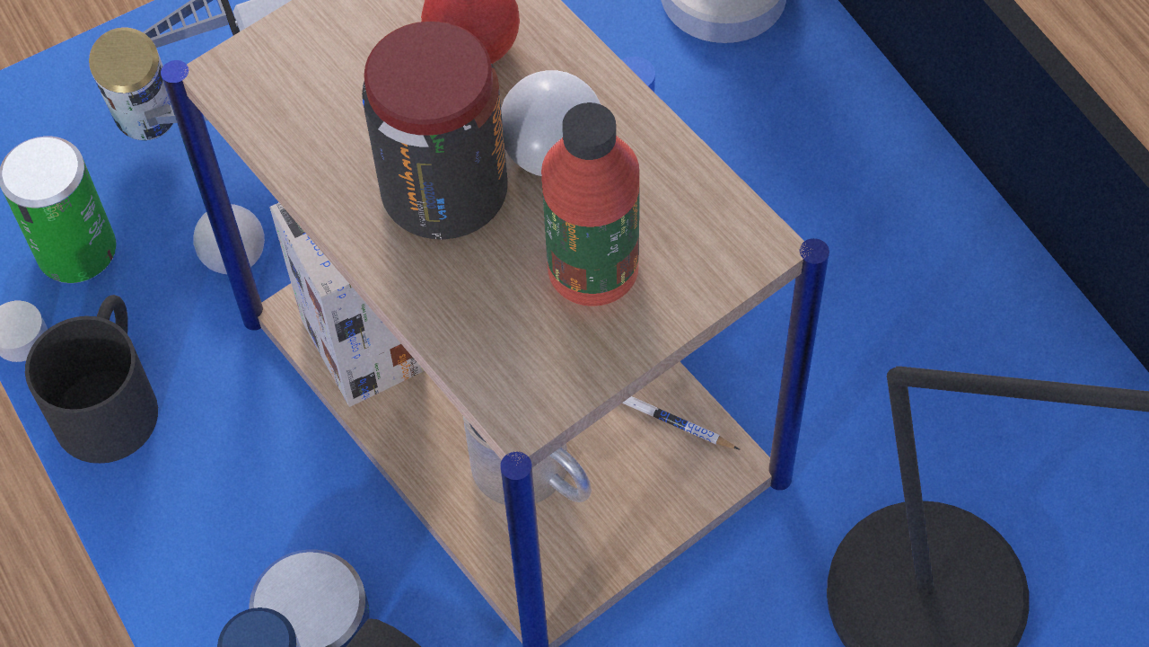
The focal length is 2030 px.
**Question:** How far apart, point to point, are the can at (314, 597) and the spot at pixel (55, 181)?
**Answer:** 0.38 m

**Question:** How far away from the viewer does the cap at (19, 329) sit?
**Answer:** 1.61 m

**Question:** Compute the depth of the mug at (89, 377) in camera coordinates.
**Answer:** 1.61 m

**Question:** Give the depth of the can at (314, 597) relative to the camera.
**Answer:** 1.48 m

**Question:** Report the depth value at the jar at (435, 129).
**Answer:** 1.17 m

**Question:** Calculate the distance from the spot at pixel (965, 469) to the cap at (19, 329).
**Answer:** 0.75 m

